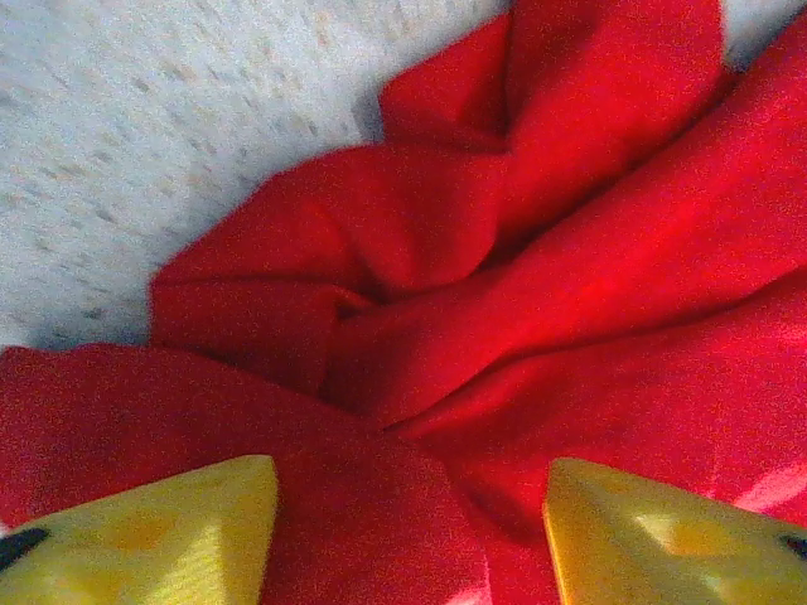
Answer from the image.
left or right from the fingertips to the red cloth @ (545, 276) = right
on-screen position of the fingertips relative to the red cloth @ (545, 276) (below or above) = below
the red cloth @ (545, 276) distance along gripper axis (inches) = 1.9
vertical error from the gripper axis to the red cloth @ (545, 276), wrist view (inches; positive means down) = -0.8
